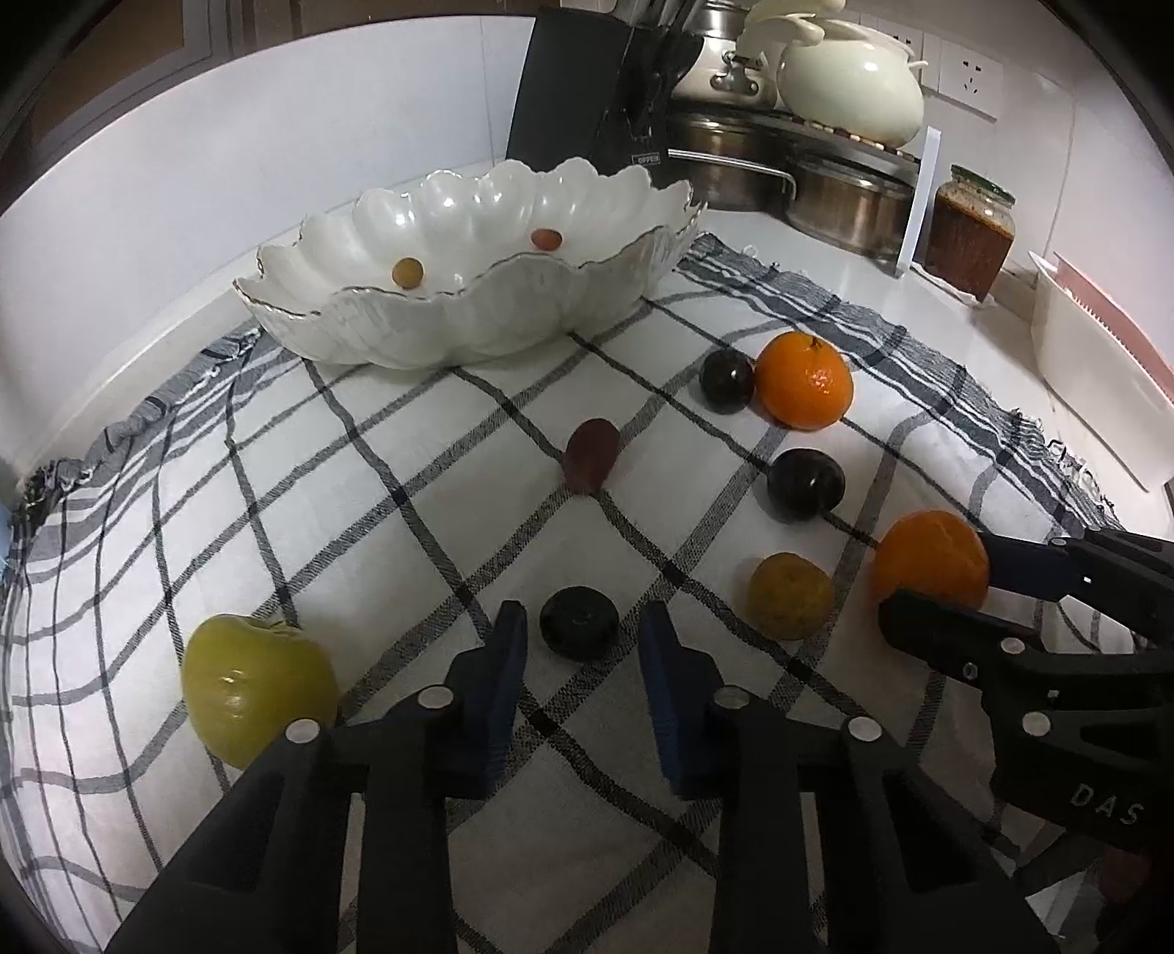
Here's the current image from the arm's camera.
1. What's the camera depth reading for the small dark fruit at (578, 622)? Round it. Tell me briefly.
12 cm or so.
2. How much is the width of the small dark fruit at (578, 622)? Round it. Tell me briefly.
Best guess: 2 cm.
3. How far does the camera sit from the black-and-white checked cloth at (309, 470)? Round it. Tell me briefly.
Around 18 cm.
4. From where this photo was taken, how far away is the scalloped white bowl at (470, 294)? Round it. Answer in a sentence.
I'd estimate 15 cm.
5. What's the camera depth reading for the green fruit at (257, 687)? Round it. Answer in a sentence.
It's 8 cm away.
